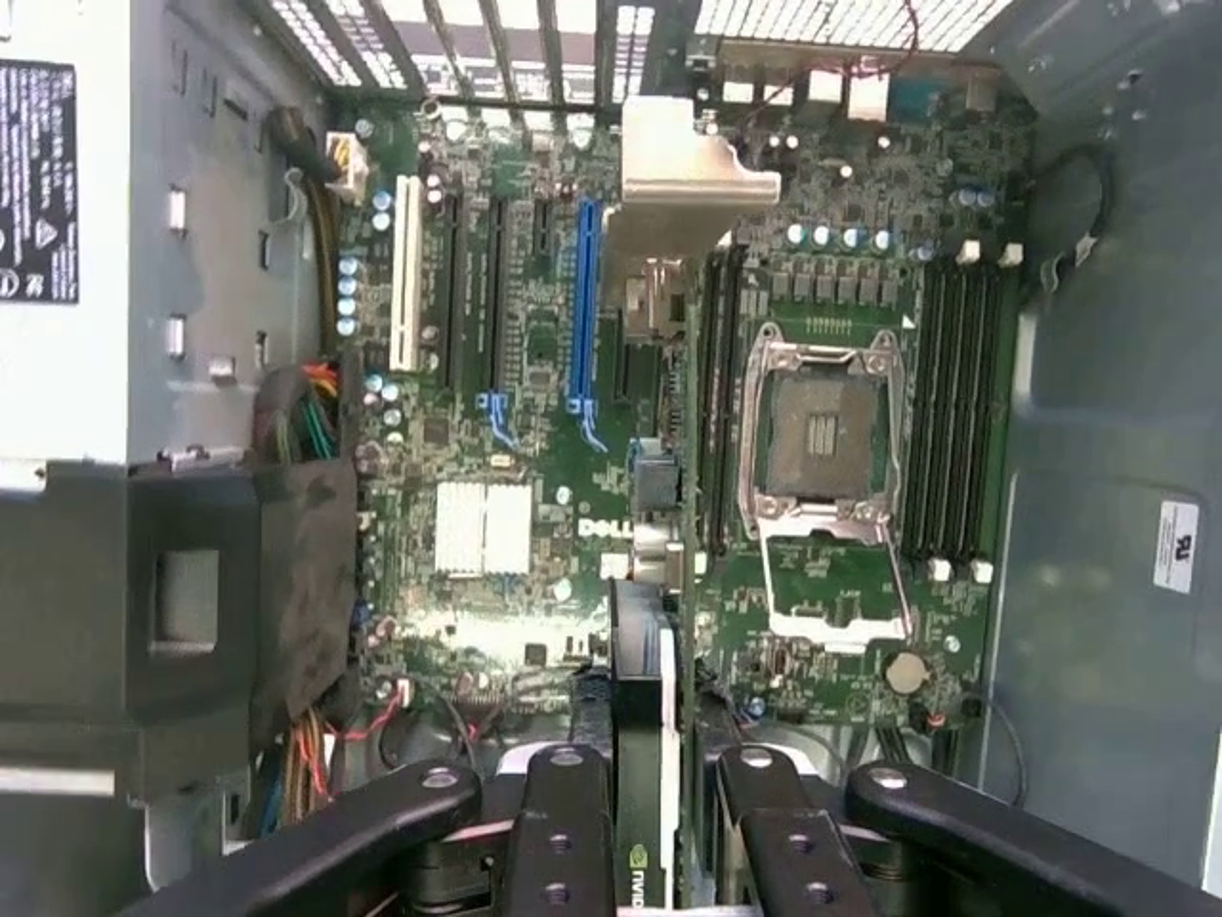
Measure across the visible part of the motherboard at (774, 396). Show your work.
Physical size ≈ 30.4 cm
Opposite edges: (362, 380), (1007, 406)
Size in the image = √((1007 - 362)² + (406 - 380)²) = 646 px
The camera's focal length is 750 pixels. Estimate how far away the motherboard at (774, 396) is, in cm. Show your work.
Depth = focal length · physical size / size in the image = 750 · 30.4 / 646 = 35.3 cm
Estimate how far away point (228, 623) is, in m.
0.237
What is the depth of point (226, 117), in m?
0.254
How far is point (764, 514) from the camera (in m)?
0.354
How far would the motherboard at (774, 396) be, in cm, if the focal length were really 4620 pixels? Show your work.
Depth = focal length · physical size / size in the image = 4620 · 30.4 / 646 = 217.4 cm
